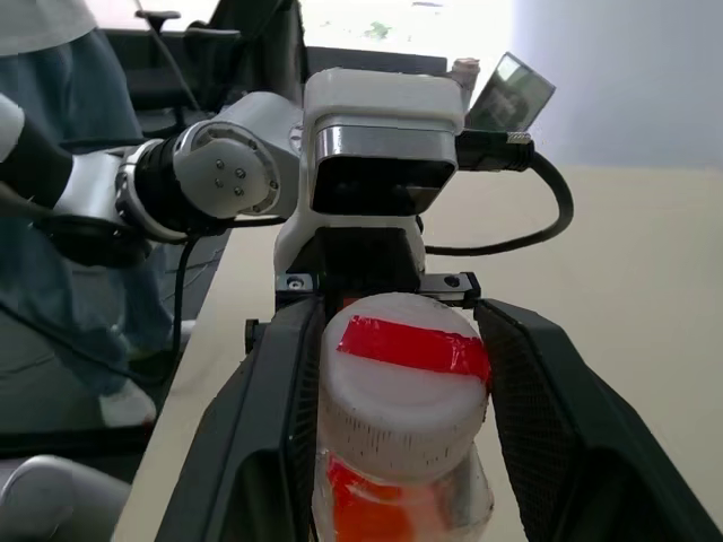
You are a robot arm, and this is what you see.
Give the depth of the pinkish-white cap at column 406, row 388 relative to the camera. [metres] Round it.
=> 0.09 m, roughly.
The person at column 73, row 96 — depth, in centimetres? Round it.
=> It's about 83 cm away.
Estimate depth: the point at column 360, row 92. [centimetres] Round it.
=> Estimated at 12 cm.
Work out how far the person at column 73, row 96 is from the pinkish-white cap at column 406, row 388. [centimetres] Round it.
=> Roughly 99 cm.
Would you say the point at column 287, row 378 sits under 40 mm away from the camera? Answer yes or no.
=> No.
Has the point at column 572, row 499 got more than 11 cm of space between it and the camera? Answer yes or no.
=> No.
